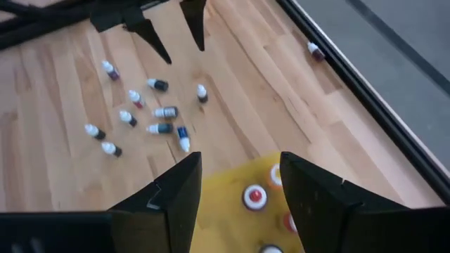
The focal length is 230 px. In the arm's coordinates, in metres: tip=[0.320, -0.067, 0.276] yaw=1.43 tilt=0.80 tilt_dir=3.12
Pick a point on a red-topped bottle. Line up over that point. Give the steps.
Red-topped bottle: at (254, 195)
Spot straight below the gripper: (250, 205)
Gap right in the picture ≈ 0.006 m
Gap up in the picture ≈ 0.011 m
Picture right, in the arm's axes = (cos(yaw), sin(yaw)) = (cos(1.43), sin(1.43)) = (0.140, 0.990)
Picture up, in the arm's axes = (-sin(yaw), cos(yaw)) = (-0.990, 0.140)
Move = gap right · picture right + gap up · picture up = 0.006 · (0.140, 0.990) + 0.011 · (-0.990, 0.140) = (-0.010, 0.007) m
New position = tip + move = (0.320, -0.067) + (-0.010, 0.007) = (0.310, -0.060) m
Length of the move = √((-0.010)² + 0.007²) = 0.012 m
Lined up before moving (within 0.02 m)? 0.012 < 0.02, so yes
